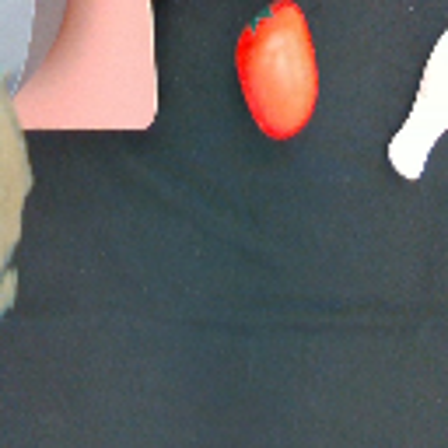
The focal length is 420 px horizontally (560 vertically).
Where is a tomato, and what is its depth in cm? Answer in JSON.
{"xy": [278, 68], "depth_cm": 29.1}
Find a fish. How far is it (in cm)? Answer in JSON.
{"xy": [421, 120], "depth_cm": 33.6}
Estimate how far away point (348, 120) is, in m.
0.34
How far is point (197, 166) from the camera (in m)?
0.34
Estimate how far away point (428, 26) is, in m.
0.33
